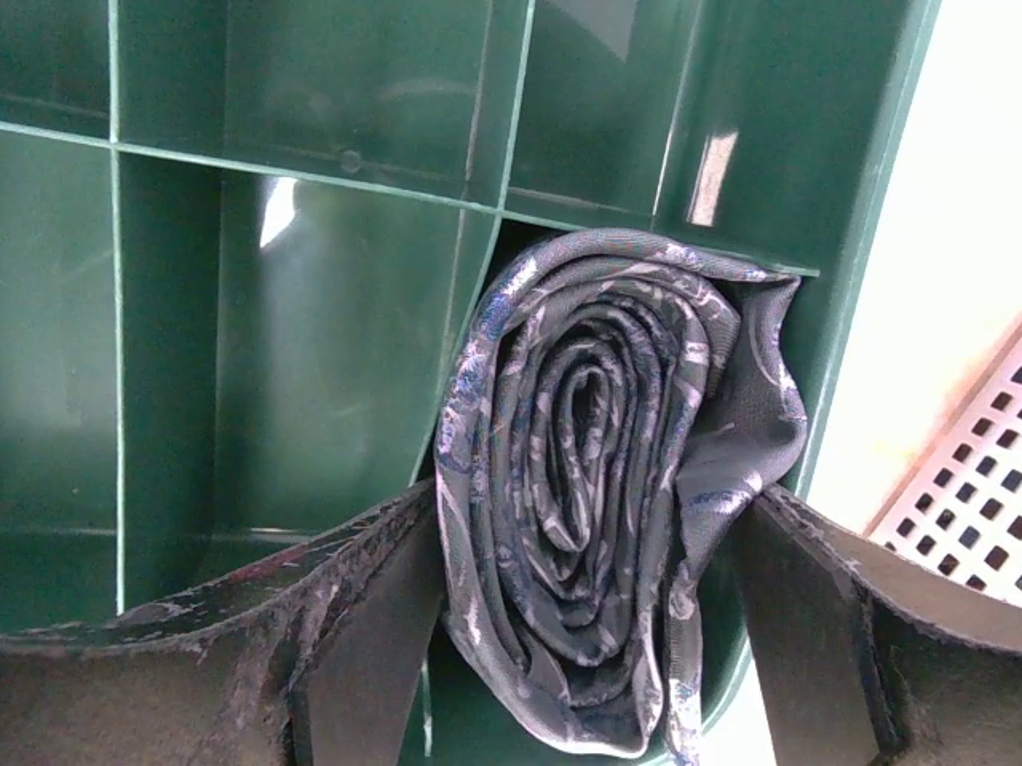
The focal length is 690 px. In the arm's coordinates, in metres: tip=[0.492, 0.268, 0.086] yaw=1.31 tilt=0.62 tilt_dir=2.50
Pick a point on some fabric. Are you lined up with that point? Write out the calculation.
Fabric: at (621, 426)
Spot straight below the gripper: (582, 482)
Error right in the image ≈ 0.004 m
Error up in the image ≈ 0.018 m
Image right, in the arm's axes = (cos(yaw), sin(yaw)) = (cos(1.31), sin(1.31)) = (0.258, 0.966)
Image up, in the arm's axes = (-sin(yaw), cos(yaw)) = (-0.966, 0.258)
Move = error right × image right + error up × image up = 0.004 × (0.258, 0.966) + 0.018 × (-0.966, 0.258) = (-0.016, 0.009) m
New position = tip + move = (0.492, 0.268) + (-0.016, 0.009) = (0.476, 0.277) m
Distance to move = √((-0.016)² + 0.009²) = 0.018 m
Lined up (within 0.02 m)? 0.018 < 0.02, so yes
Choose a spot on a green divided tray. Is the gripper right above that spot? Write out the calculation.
Green divided tray: at (428, 120)
Spot straight below the gripper: (582, 482)
Error right in the image ≈ -0.026 m
Error up in the image ≈ 0.076 m
Image right, in the arm's axes = (cos(yaw), sin(yaw)) = (cos(1.31), sin(1.31)) = (0.258, 0.966)
Image up, in the arm's axes = (-sin(yaw), cos(yaw)) = (-0.966, 0.258)
Move = error right × image right + error up × image up = -0.026 × (0.258, 0.966) + 0.076 × (-0.966, 0.258) = (-0.080, -0.006) m
New position = tip + move = (0.492, 0.268) + (-0.080, -0.006) = (0.412, 0.262) m
Distance to move = √((-0.080)² + (-0.006)²) = 0.080 m
Lined up (within 0.02 m)? 0.080 ≥ 0.02, so no
